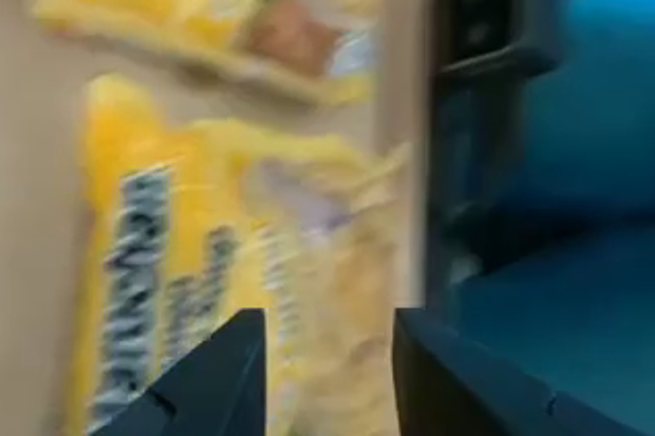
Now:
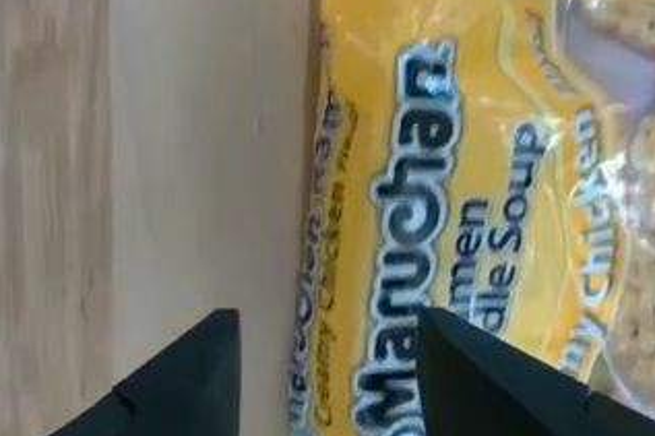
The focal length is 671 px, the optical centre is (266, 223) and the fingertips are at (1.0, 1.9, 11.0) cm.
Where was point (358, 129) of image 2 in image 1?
[95, 226]
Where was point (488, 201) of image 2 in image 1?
[191, 280]
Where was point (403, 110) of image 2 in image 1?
[128, 212]
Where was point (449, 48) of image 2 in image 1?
[164, 176]
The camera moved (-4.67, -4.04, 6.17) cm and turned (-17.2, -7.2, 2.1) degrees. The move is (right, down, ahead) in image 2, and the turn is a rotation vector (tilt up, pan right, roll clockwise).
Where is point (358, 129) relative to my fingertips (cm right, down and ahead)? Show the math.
Match in image 1: (95, 226)
Lens distortion: small
Corrected for the turn = (95, 226) rotated by (17.2, 7.2, -2.1) degrees = (174, 26)
Shift in x = 174 - 358 = -184 px
Pixels from centre = 174 - 266 = -92 px
Depth = (focal length * move right - pixels from centre * move ahead) / shift = (671 * (-4.67) - (-92) * 6.17) / (-184) = (-3133.57 - (-567.64)) / (-184) = -2565.93 / (-184) = 13.9 cm
Right of the camera = (x - centre x) * depth / focal length = (358 - 266) * 13.9 / 671 = 1.9 cm
Down from the camera = (y - centre y) * depth / focal length = (129 - 223) * 13.9 / 671 = -1.9 cm
Offset = (right, down, depth) - fingertips = (1.9, -1.9, 13.9) - (1.0, 1.9, 11.0) = (0.9, -3.8, 2.9) cm
Between the fingers? no
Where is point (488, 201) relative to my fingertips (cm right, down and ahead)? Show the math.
Match in image 1: (191, 280)
Lens distortion: small
Corrected for the turn = (191, 280) rotated by (17.2, 7.2, -2.1) degrees = (274, 77)
Shift in x = 274 - 488 = -214 px
Pixels from centre = 274 - 266 = 8 px
Depth = (focal length * move right - pixels from centre * move ahead) / shift = (671 * (-4.67) - 8 * 6.17) / (-214) = (-3133.57 - 49.36) / (-214) = -3182.93 / (-214) = 14.9 cm
Right of the camera = (x - centre x) * depth / focal length = (488 - 266) * 14.9 / 671 = 4.9 cm
Down from the camera = (y - centre y) * depth / focal length = (201 - 223) * 14.9 / 671 = -0.5 cm
Offset = (right, down, depth) - fingertips = (4.9, -0.5, 14.9) - (1.0, 1.9, 11.0) = (3.9, -2.4, 3.9) cm
Between the fingers? no
